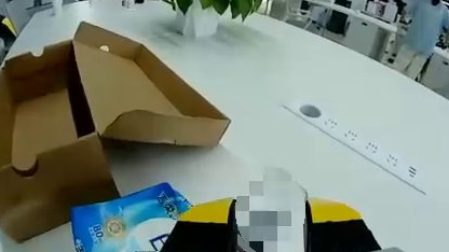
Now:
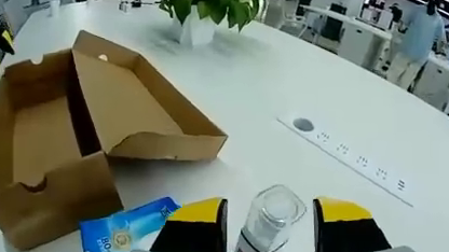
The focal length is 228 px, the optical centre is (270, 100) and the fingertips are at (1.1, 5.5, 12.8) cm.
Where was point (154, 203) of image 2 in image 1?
[151, 188]
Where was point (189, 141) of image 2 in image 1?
[188, 122]
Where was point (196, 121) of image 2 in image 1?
[197, 105]
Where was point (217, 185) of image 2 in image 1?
[219, 172]
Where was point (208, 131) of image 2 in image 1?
[209, 115]
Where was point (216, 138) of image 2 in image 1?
[217, 121]
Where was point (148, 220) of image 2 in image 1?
[144, 206]
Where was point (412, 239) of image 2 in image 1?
[421, 229]
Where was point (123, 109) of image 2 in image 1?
[123, 96]
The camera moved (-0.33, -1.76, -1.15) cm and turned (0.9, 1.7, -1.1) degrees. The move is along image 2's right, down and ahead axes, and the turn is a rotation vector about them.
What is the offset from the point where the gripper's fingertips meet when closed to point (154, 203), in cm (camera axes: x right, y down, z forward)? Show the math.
Match in image 1: (151, 188)
Lens distortion: too large to triangulate
Depth by eye: about 17.6 cm
Right of the camera: about -10.7 cm
Down from the camera: about 9.5 cm
From the fingertips = (right, down, depth) - fingertips = (-10.7, 9.5, 17.6) - (1.1, 5.5, 12.8) = (-11.8, 4.0, 4.8) cm
If I closed now, would that point be between the fingertips? no
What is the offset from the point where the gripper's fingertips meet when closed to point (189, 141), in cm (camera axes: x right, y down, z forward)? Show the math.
Match in image 1: (188, 122)
Lens distortion: small
Corrected for the turn = (188, 122) rotated by (-0.9, -1.7, 1.1) degrees = (180, 124)
Disparity in y = 124 - 141 = -17 px
Pixels from centre = 124 - 100 = 24 px
Depth = (focal length * move down - pixels from centre * move ahead) / disparity = (228 * (-1.76) - 24 * (-1.15)) / (-17) = (-401.28 - (-27.6)) / (-17) = -373.68 / (-17) = 22.0 cm
Right of the camera: about -8.2 cm
Down from the camera: about 4.2 cm
From the fingertips = (right, down, depth) - fingertips = (-8.2, 4.2, 22.0) - (1.1, 5.5, 12.8) = (-9.3, -1.3, 9.2) cm
If I closed now, would that point be between the fingertips? no
